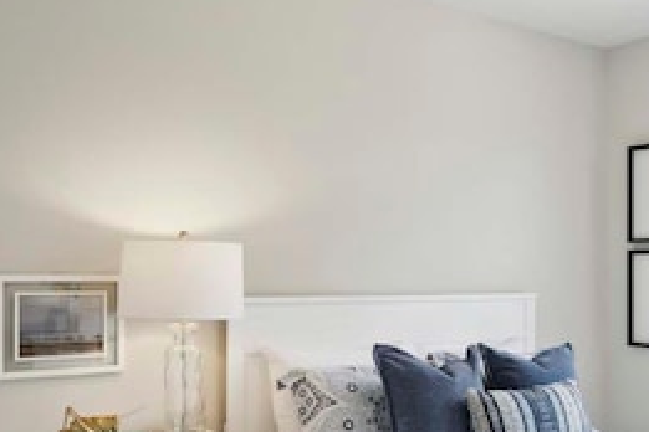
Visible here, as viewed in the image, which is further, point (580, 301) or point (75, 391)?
point (580, 301)

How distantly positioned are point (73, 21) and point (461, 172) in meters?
1.72

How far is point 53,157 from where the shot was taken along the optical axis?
10.0ft

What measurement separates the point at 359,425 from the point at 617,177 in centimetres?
220

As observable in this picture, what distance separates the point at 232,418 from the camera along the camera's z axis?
3.18m

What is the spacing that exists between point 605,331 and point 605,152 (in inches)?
38.6

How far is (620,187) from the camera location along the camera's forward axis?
13.9ft

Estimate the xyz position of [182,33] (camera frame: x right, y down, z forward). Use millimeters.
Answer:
(-496, -665, 3285)

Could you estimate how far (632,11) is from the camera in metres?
3.75

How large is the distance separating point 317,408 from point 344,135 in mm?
1227

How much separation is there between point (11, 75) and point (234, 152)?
78 centimetres

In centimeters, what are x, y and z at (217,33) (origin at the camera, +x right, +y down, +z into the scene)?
(-38, -68, 335)

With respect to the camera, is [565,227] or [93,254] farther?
[565,227]

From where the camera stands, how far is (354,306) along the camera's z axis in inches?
137

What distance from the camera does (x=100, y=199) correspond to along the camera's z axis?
3115 mm

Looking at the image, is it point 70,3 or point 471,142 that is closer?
point 70,3

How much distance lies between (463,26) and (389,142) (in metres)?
0.72

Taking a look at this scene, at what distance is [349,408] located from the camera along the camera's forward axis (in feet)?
9.56

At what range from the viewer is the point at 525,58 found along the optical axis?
4115 mm

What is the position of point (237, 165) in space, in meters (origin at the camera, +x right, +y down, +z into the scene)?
(-0.32, -0.19, 3.35)

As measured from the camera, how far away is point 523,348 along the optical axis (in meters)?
3.88
